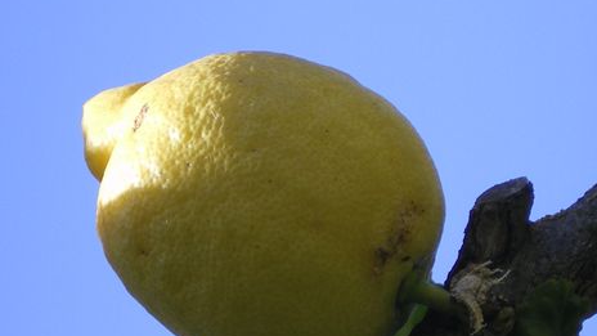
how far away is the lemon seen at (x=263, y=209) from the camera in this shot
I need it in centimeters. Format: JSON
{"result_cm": 45.0}
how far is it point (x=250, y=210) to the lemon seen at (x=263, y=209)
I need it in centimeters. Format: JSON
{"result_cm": 0.3}
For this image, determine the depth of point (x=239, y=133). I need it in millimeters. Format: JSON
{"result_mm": 458}
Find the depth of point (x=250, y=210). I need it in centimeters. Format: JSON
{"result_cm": 45.0}
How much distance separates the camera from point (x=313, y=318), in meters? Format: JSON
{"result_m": 0.457}
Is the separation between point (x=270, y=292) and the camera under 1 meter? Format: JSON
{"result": true}
